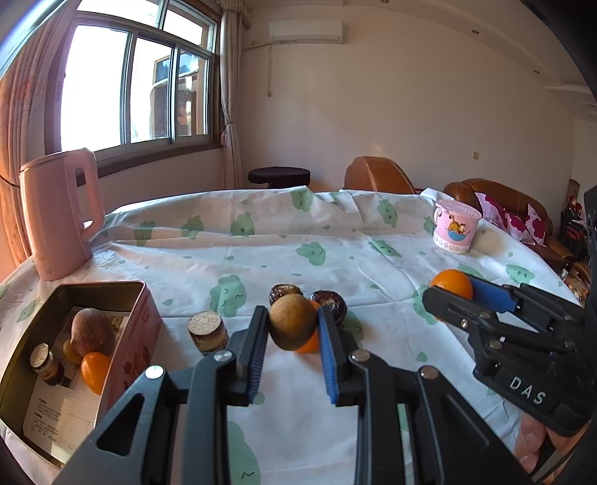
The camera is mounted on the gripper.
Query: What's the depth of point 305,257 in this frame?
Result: It's about 33.2 cm away.
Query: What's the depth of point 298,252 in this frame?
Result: It's about 34.6 cm away.
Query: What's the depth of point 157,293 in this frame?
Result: It's about 24.4 cm away.
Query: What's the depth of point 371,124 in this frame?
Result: It's about 203.9 cm away.
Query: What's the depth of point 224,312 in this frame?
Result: It's about 22.8 cm away.
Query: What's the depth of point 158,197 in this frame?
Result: It's about 137.9 cm away.
